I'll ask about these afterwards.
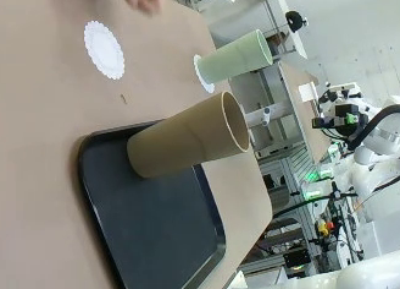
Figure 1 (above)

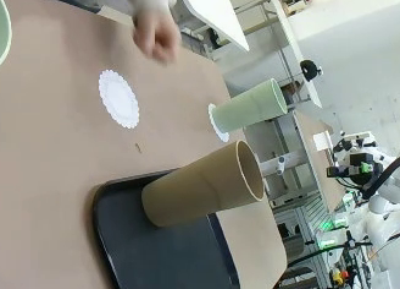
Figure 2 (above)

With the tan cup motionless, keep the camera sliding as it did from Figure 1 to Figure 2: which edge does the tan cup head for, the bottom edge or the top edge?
The bottom edge.
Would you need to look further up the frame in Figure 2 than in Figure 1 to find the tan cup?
No.
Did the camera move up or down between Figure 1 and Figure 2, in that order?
Up.
